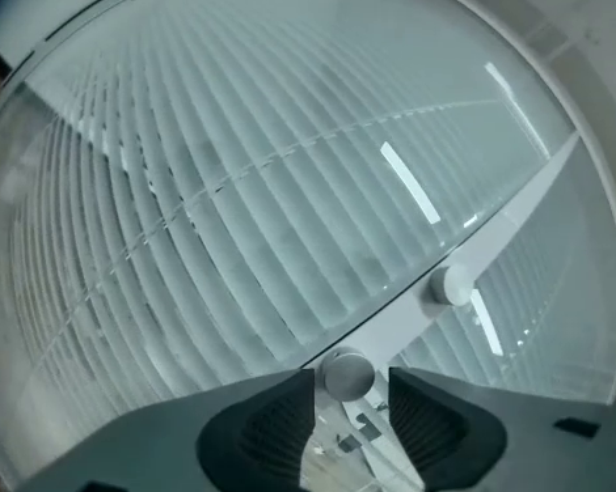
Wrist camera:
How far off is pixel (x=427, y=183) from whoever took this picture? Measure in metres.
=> Around 0.173 metres.
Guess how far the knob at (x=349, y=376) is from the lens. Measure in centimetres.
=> 9.1 centimetres.
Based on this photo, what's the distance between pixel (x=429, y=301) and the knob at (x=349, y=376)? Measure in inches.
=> Straight line: 2.7 inches.
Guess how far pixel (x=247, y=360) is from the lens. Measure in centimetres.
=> It's about 12.4 centimetres away.
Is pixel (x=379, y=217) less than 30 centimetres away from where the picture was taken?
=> yep
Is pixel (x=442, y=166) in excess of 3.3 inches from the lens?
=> yep
